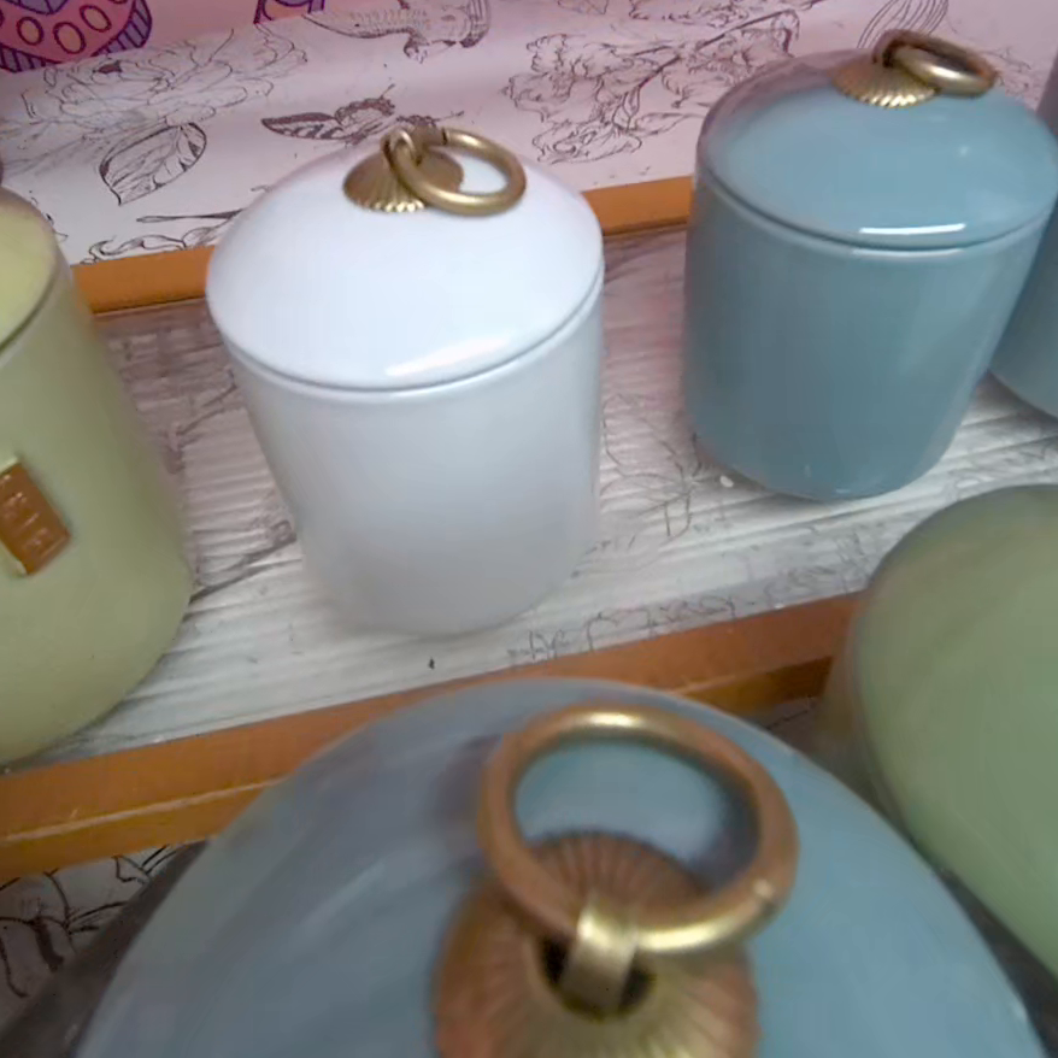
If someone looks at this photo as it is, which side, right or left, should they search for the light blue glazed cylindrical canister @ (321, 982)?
left
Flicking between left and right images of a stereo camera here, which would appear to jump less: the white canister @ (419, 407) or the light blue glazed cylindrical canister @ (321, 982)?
the white canister
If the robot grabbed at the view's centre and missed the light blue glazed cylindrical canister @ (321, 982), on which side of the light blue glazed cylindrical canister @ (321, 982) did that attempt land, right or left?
right
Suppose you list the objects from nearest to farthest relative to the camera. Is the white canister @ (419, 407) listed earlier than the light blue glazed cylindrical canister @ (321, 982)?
no
